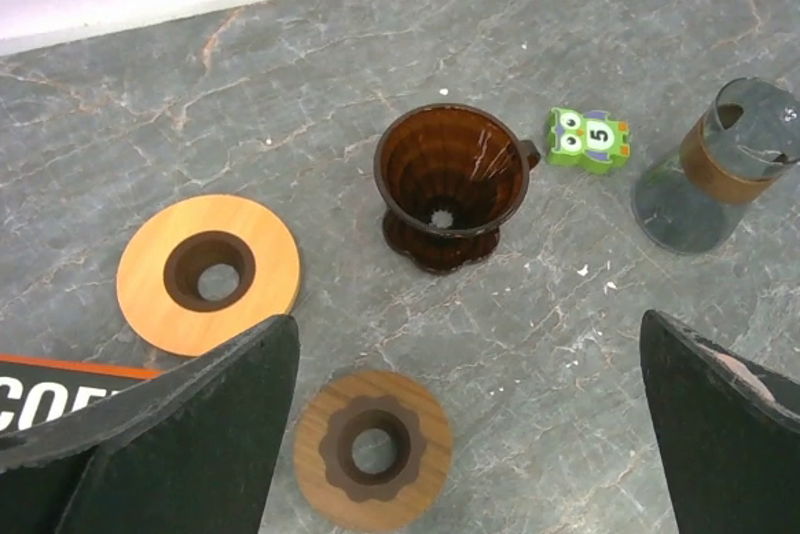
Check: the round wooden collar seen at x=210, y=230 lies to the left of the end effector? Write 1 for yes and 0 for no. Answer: 1
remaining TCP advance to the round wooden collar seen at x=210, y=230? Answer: Around 201 mm forward.
